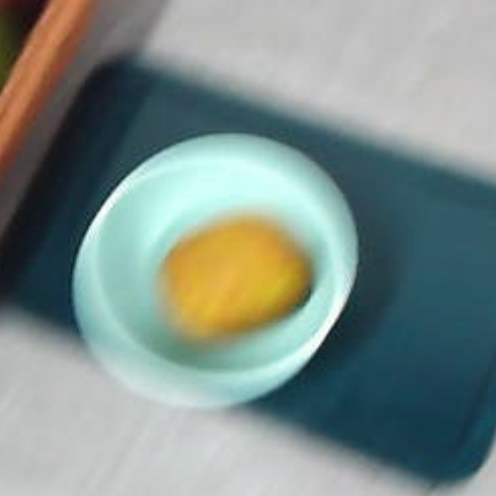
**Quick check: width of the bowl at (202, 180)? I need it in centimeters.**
approximately 11.9 cm

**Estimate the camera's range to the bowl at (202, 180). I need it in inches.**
approximately 16.9 in

